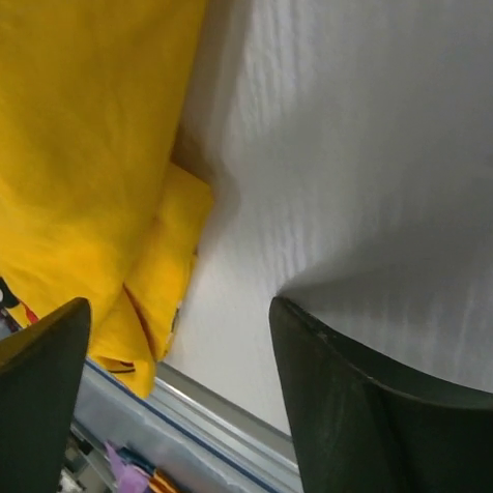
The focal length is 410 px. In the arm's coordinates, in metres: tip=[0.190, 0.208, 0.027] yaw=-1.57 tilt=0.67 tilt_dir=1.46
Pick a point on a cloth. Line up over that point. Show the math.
Cloth: pixel (23, 114)
Spot straight below the gripper: (214, 269)
Error right in the image ≈ -0.039 m
Error up in the image ≈ 0.069 m
Image right, in the arm's axes = (cos(yaw), sin(yaw)) = (cos(-1.57), sin(-1.57)) = (0.001, -1.000)
Image up, in the arm's axes = (-sin(yaw), cos(yaw)) = (1.000, 0.001)
Move = error right × image right + error up × image up = -0.039 × (0.001, -1.000) + 0.069 × (1.000, 0.001) = (0.069, 0.039) m
Target = tip + move = (0.190, 0.208) + (0.069, 0.039) = (0.259, 0.247) m
Length of the move = √(0.069² + 0.039²) = 0.079 m
Lined up to begin with (within 0.02 m)? 0.079 ≥ 0.02, so no
